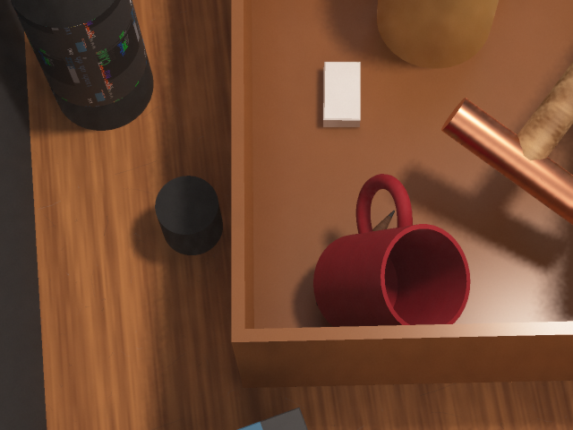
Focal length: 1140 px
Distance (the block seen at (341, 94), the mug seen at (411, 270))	15.0 centimetres
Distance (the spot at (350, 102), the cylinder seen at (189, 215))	15.4 centimetres
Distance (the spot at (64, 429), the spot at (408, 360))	24.3 centimetres
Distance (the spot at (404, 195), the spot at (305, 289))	12.0 centimetres
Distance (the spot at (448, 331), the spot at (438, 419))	12.4 centimetres
